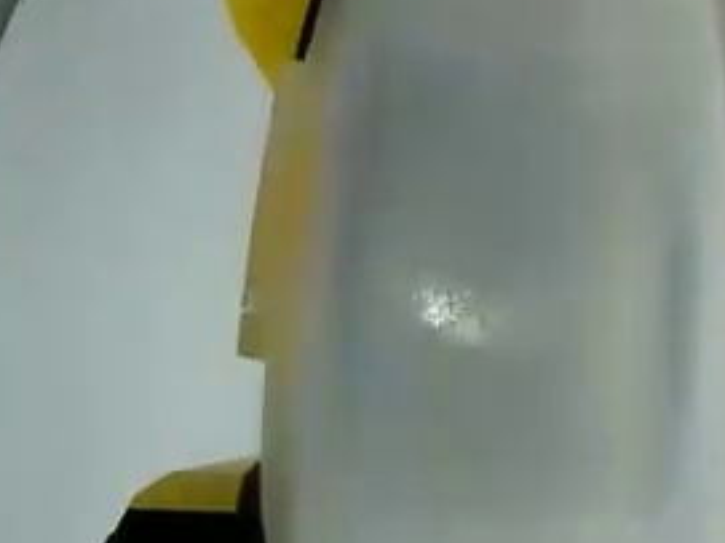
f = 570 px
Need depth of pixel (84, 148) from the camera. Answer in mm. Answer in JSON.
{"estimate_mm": 204}
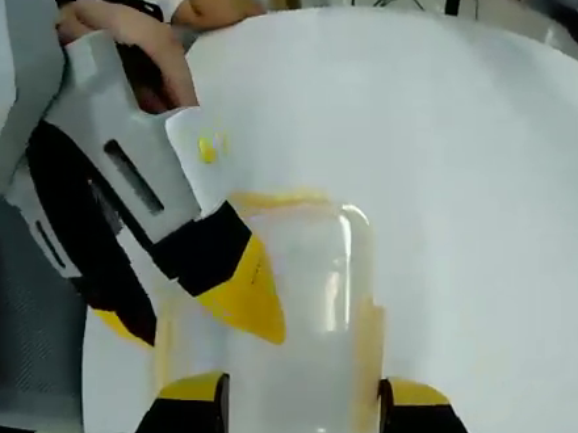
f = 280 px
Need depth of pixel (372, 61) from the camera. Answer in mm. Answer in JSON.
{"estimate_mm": 304}
